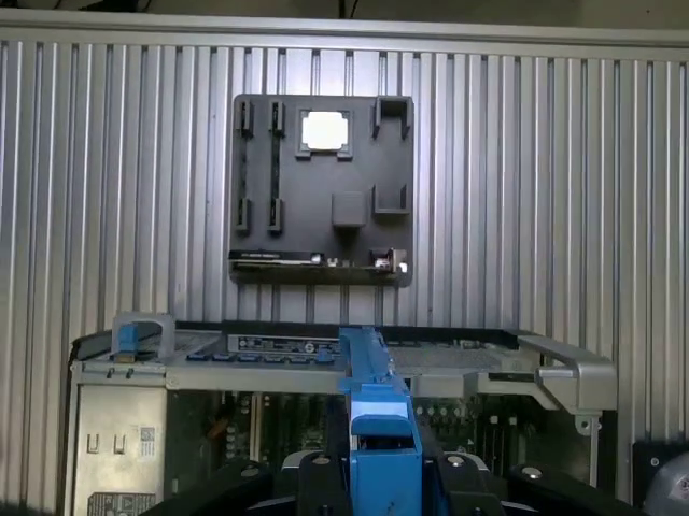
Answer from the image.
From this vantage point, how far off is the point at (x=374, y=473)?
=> 11.3 cm
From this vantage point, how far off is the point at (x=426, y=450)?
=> 11.9 cm
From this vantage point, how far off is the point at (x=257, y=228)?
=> 47.1 cm
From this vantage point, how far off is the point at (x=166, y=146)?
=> 48.2 cm
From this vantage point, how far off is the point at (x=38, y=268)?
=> 48.0 cm
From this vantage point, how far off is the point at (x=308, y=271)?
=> 46.1 cm
